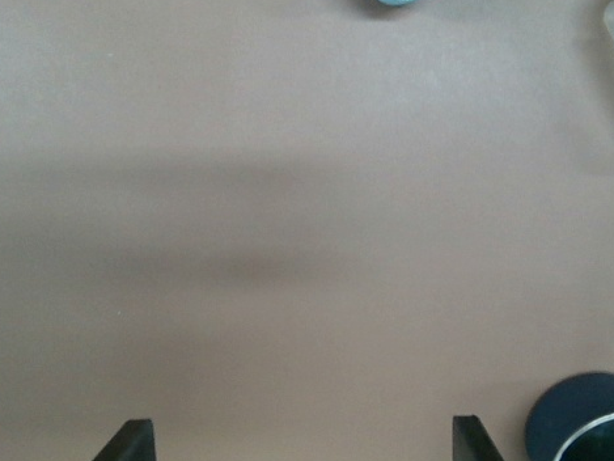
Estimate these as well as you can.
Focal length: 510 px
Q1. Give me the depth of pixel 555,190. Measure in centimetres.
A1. It's roughly 52.0 centimetres from the lens.

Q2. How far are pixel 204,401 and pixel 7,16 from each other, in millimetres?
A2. Looks like 459 millimetres.

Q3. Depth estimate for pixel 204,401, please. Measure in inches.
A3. Depth: 23.9 inches.

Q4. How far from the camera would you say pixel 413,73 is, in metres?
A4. I'd say 0.506 metres.

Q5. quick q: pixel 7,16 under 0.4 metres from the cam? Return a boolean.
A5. False

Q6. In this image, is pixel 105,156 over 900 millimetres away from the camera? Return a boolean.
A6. False

